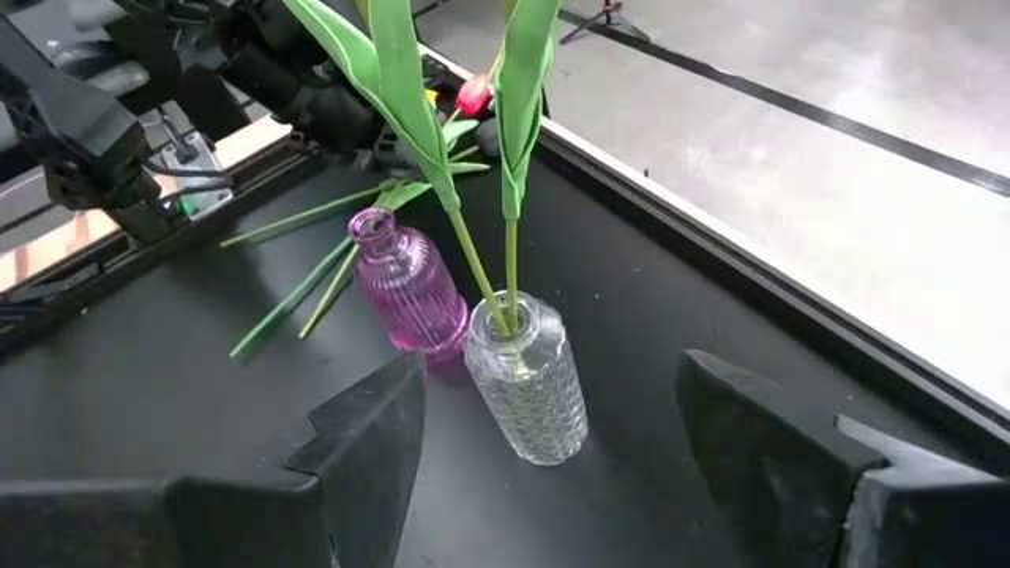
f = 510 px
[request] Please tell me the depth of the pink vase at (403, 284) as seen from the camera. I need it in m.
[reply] 0.340 metres
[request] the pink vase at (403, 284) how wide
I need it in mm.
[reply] 56 millimetres
